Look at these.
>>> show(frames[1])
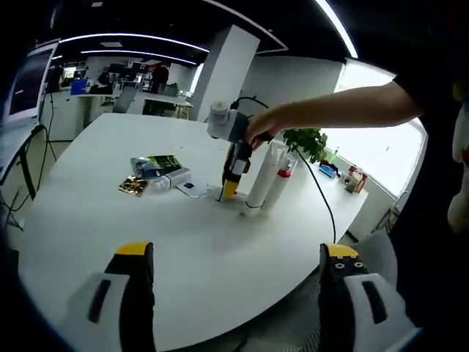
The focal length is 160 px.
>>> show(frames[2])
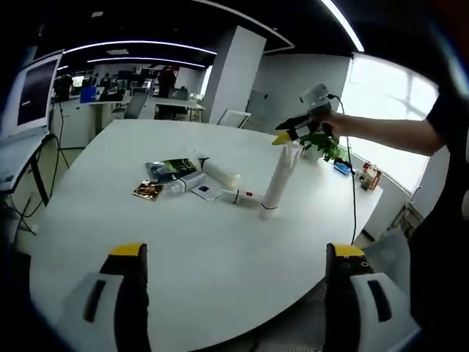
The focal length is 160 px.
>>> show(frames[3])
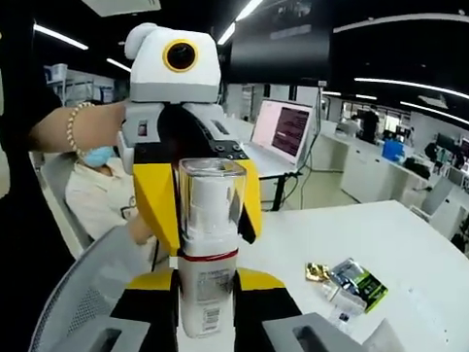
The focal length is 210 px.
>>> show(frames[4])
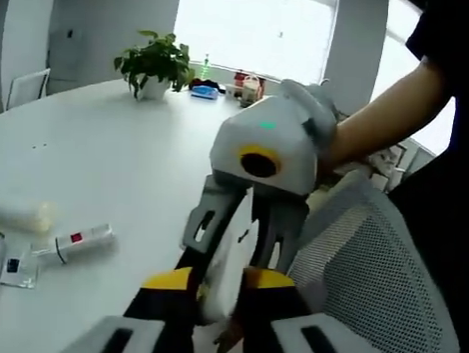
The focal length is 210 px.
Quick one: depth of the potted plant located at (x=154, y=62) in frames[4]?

About 29.6 inches.

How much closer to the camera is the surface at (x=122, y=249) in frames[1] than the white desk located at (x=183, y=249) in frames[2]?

6.2 inches.

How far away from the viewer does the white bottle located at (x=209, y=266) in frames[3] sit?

About 3.4 inches.

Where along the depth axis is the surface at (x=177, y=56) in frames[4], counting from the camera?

About 32.0 inches.

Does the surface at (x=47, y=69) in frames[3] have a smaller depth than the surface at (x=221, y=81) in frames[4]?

No.

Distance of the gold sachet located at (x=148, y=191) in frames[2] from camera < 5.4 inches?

No.

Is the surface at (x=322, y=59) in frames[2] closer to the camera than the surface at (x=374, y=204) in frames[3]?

No.

